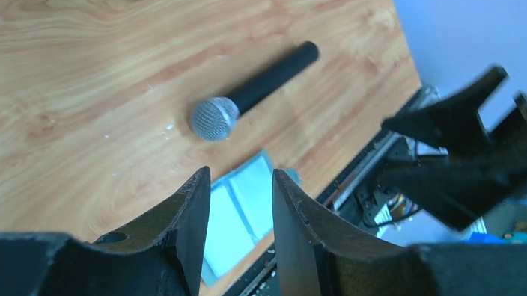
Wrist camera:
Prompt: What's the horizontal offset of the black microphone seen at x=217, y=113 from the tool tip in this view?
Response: 0.028 m to the left.

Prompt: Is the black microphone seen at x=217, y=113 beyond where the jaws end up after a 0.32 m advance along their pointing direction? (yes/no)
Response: No.

